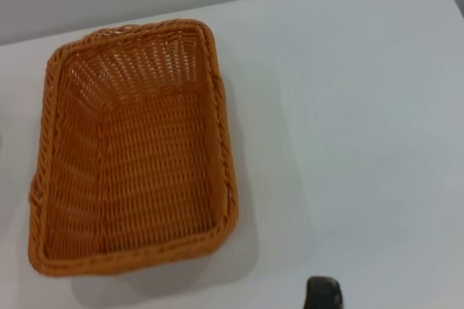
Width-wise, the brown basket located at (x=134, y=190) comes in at 7.6 inches.
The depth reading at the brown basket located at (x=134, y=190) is 23.5 inches.
